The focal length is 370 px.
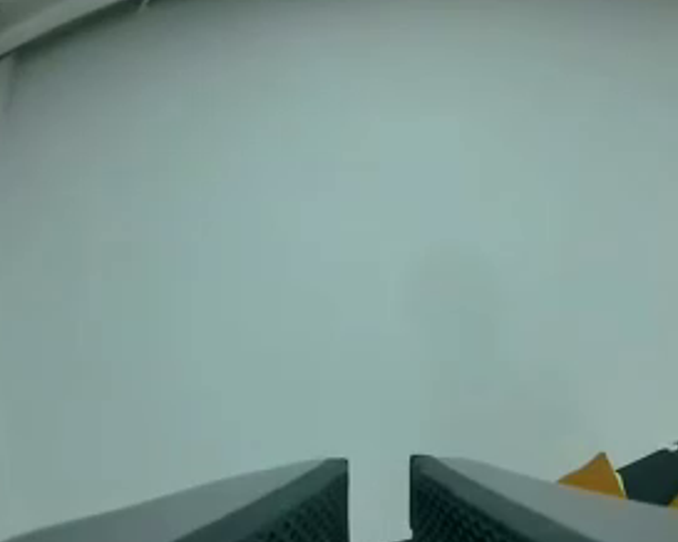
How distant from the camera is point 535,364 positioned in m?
1.05

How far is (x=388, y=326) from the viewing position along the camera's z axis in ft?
3.65

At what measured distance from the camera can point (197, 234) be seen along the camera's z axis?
1216mm

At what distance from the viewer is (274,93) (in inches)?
51.48

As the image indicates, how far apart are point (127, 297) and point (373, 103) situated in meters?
1.08

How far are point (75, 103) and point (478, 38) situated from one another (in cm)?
169.7

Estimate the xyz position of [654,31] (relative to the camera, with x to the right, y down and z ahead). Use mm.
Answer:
(1516, -1207, 1291)

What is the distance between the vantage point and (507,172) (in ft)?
3.91

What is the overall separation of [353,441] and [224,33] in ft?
5.26

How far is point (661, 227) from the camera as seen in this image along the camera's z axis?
1108 mm

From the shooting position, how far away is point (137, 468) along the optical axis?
1.08 metres

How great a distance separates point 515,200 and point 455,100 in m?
0.43

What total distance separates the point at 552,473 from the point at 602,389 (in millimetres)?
319

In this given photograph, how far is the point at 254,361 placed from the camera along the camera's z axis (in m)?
1.12

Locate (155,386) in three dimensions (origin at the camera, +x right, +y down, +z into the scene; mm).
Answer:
(-594, 367, 1128)

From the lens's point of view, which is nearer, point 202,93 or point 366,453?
point 366,453

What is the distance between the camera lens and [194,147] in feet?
4.21

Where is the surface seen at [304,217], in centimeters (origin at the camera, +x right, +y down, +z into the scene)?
(-11.3, -17.2, 120.3)

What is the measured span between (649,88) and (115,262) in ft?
7.40

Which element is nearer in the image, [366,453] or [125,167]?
[366,453]
